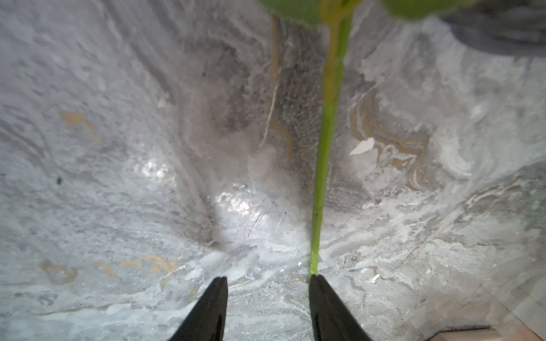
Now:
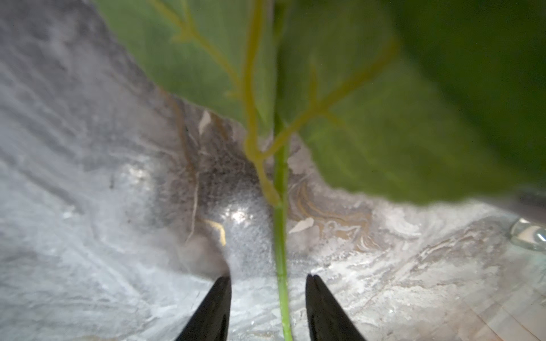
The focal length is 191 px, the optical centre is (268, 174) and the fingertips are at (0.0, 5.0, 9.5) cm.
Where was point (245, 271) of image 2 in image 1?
[303, 197]
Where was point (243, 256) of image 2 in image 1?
[304, 177]
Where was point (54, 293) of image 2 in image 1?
[134, 197]
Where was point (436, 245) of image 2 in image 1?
[484, 192]
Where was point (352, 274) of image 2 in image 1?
[399, 217]
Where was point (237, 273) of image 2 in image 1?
[296, 198]
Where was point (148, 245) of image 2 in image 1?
[224, 151]
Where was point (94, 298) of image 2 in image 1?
[167, 209]
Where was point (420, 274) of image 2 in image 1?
[463, 227]
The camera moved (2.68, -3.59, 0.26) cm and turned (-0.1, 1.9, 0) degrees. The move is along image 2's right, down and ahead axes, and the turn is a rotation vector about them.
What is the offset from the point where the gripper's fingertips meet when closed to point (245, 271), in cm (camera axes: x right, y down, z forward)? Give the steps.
Match in image 1: (303, 197)
Lens distortion: small
Without the rotation = (303, 197) rotated by (0.1, -1.9, 0) degrees = (296, 197)
Disparity in y = 197 − 271 = -74 px
Pixels from centre = 197 − 174 = 23 px
Depth = (focal length × move down − pixels from centre × move ahead) ÷ disparity = (191 × (-3.59) − 23 × 0.26) ÷ (-74) = (-685.69 − 5.98) ÷ (-74) = -691.67 ÷ (-74) = 9.3 cm
Right of the camera ≈ -1.1 cm
Down from the camera ≈ 4.5 cm
Offset = (right, down, depth) − fingertips = (-1.1, 4.5, 9.3) − (0.0, 5.0, 9.5) = (-1.1, -0.5, -0.2) cm
If I closed now, would that point be between the fingertips? yes
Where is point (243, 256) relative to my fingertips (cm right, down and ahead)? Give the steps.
Match in image 1: (304, 177)
Lens distortion: small
Without the rotation = (304, 177) rotated by (0.1, -1.9, 0) degrees = (297, 177)
Disparity in y = 177 − 256 = -79 px
Pixels from centre = 177 − 174 = 3 px
Depth = (focal length × move down − pixels from centre × move ahead) ÷ disparity = (191 × (-3.59) − 3 × 0.26) ÷ (-79) = (-685.69 − 0.78) ÷ (-79) = -686.47 ÷ (-79) = 8.7 cm
Right of the camera ≈ -1.1 cm
Down from the camera ≈ 3.5 cm
Offset = (right, down, depth) − fingertips = (-1.1, 3.5, 8.7) − (0.0, 5.0, 9.5) = (-1.1, -1.5, -0.8) cm
If I closed now, would that point be between the fingertips? maybe
